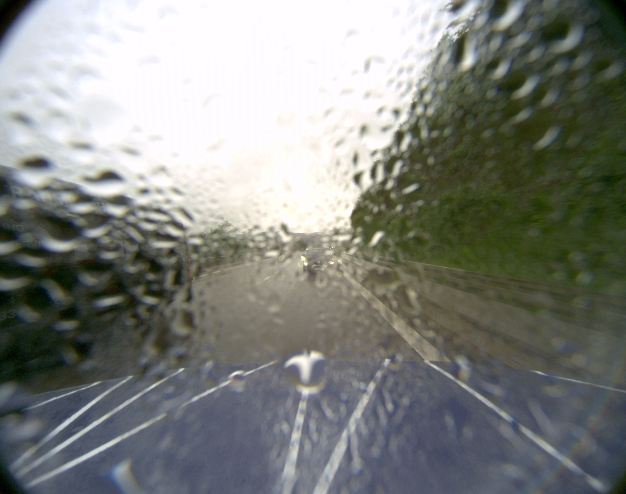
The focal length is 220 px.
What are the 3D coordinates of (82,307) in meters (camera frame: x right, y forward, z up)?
(-3.36, 3.18, -0.84)

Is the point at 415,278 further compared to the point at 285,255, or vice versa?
the point at 285,255

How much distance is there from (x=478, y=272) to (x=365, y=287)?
3.65m

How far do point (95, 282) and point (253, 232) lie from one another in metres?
57.5

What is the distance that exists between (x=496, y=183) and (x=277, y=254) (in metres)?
32.4

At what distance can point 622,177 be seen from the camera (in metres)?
5.09

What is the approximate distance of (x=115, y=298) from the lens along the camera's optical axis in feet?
11.7

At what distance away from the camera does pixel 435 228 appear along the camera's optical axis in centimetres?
1029

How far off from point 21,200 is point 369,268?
11437mm

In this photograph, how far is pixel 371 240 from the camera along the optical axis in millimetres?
23224

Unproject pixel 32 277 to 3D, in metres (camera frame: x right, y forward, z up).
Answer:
(-3.33, 2.60, -0.34)

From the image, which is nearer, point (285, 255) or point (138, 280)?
point (138, 280)

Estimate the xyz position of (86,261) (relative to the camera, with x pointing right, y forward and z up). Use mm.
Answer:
(-3339, 3220, -171)

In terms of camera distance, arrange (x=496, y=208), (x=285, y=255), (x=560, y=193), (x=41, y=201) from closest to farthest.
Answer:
(x=41, y=201), (x=560, y=193), (x=496, y=208), (x=285, y=255)

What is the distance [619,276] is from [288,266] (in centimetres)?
1589

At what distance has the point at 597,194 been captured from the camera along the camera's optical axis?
5.58 meters

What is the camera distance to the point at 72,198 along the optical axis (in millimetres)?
3170

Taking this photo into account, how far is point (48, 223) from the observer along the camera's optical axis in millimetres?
2812

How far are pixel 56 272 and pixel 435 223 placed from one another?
12.3m

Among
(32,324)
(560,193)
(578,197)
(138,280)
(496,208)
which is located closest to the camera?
(32,324)

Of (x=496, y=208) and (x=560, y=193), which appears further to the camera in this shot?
(x=496, y=208)

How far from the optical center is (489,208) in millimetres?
9399

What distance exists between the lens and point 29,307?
2.49m
